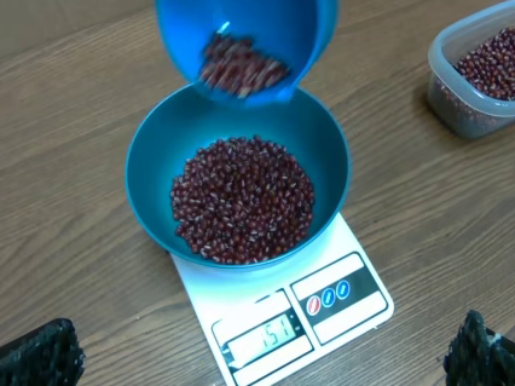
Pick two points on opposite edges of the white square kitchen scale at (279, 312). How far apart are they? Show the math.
Actual size ≈ 15.2 cm
Edges: (203, 330), (368, 259)
Size in pixels = sqrt((368 - 203)^2 + (330 - 259)^2) = 180 px
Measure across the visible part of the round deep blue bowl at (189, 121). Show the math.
Actual size ≈ 16.6 cm
Edges: (125, 173), (348, 181)
Size in pixels = sqrt((348 - 125)^2 + (181 - 173)^2) = 223 px
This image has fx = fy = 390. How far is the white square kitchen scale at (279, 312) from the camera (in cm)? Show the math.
Distance = focal length * actual size / size in pixels = 390 * 15.2 / 180 = 32.9 cm
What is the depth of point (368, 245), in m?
0.373
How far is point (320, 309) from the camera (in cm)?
32.9
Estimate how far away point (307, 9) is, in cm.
18.2
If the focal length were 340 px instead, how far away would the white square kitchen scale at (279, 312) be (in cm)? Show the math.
Distance = focal length * actual size / size in pixels = 340 * 15.2 / 180 = 28.7 cm
